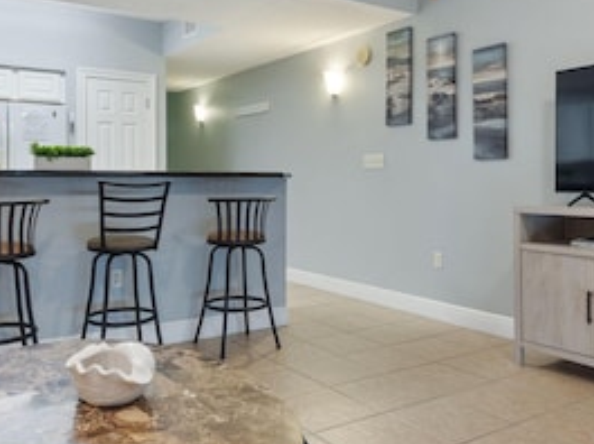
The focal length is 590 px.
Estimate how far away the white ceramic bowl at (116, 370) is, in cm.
146.0
